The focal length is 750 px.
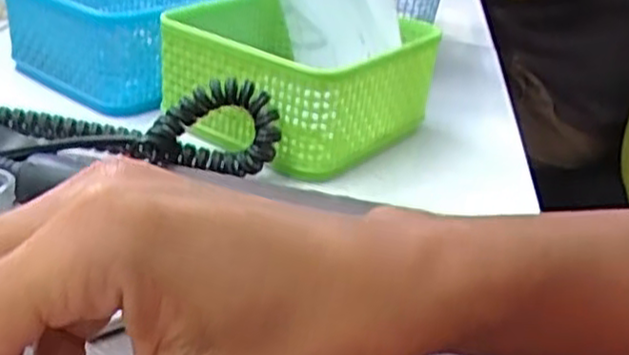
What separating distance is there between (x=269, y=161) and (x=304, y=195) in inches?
1.07

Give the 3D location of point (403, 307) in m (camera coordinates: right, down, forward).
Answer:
(0.023, 0.033, 0.191)

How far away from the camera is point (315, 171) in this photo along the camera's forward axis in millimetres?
406

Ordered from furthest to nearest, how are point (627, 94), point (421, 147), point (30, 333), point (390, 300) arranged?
point (627, 94) → point (421, 147) → point (390, 300) → point (30, 333)

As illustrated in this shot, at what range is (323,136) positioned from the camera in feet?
1.31

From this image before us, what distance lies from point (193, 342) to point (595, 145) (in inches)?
46.36

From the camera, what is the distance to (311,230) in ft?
0.60

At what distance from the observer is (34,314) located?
0.15 m

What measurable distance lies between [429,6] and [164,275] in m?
0.40

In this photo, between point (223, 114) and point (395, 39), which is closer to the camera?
point (223, 114)

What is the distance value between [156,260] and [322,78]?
9.17 inches

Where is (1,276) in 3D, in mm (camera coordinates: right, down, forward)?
(-66, 21, 154)

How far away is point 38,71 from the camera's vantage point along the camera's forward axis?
483mm

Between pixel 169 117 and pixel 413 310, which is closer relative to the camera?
pixel 413 310

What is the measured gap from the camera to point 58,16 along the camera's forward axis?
1.488 ft

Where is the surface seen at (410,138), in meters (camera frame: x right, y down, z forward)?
(0.059, -0.024, 0.472)

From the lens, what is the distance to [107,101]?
17.73 inches

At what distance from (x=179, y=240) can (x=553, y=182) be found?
3.496ft

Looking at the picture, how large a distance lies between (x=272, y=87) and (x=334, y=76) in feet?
0.12

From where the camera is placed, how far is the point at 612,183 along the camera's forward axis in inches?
49.22

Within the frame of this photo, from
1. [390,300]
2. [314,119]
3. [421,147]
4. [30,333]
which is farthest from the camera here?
[421,147]

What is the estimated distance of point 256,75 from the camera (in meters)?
0.40

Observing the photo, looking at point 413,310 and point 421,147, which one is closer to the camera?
point 413,310
